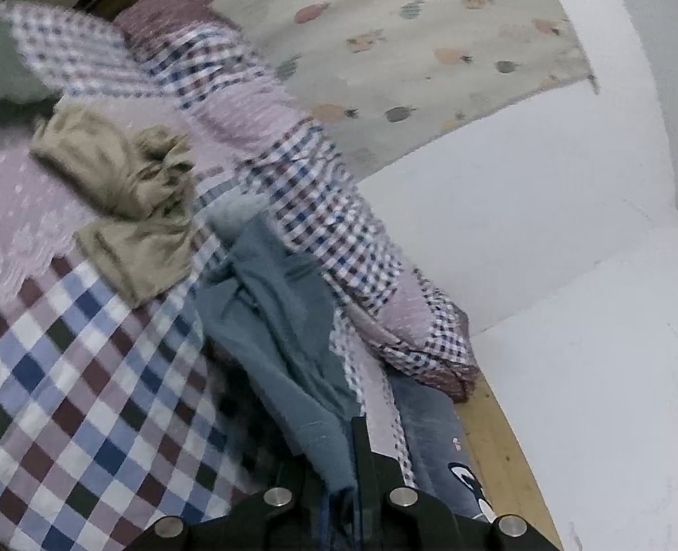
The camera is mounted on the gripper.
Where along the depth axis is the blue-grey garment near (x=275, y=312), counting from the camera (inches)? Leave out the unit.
21.5
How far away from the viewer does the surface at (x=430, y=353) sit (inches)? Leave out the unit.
52.5
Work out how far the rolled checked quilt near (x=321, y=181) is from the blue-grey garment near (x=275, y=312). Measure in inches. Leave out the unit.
23.2
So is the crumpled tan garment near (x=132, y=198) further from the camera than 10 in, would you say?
yes
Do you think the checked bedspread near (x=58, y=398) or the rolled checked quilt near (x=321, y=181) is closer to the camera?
checked bedspread
